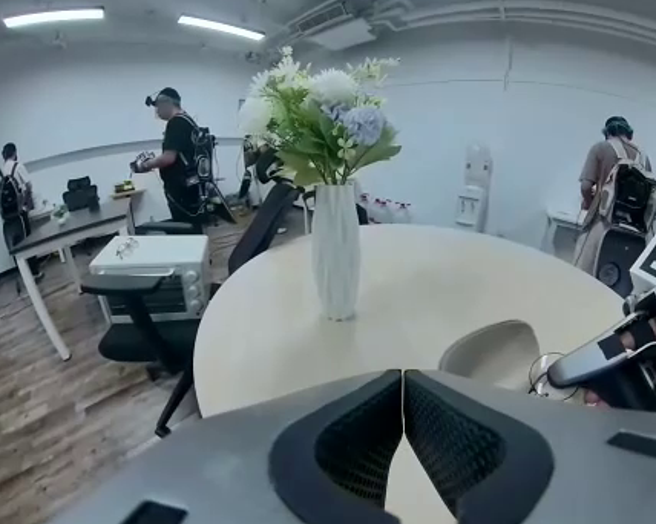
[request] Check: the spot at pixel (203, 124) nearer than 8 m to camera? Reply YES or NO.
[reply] YES
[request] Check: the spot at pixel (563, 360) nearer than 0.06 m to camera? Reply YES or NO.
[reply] NO
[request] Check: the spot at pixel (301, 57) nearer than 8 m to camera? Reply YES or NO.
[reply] YES
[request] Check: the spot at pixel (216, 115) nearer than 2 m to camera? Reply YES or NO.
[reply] NO
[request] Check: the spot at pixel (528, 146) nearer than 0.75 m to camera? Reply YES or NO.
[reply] NO
